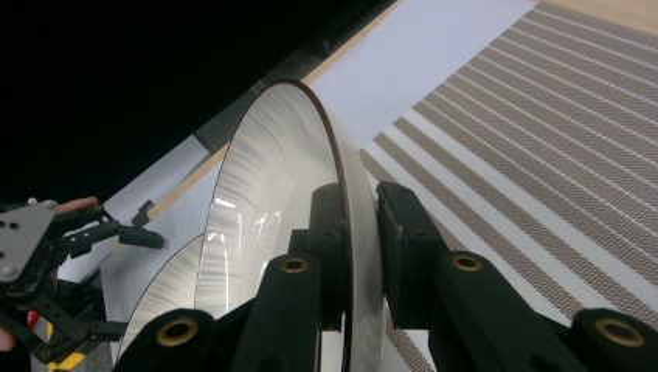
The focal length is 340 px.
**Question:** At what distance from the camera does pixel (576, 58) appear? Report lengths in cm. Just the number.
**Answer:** 26.0

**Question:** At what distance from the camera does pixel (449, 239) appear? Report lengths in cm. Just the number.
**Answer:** 23.4

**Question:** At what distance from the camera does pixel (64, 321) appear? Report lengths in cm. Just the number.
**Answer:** 26.7

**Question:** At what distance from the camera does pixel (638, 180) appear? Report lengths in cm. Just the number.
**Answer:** 20.6

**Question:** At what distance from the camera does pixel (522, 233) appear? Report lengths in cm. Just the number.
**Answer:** 21.8

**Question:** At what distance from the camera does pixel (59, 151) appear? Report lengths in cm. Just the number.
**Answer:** 99.6

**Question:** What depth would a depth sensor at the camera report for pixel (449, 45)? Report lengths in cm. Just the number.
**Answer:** 31.6

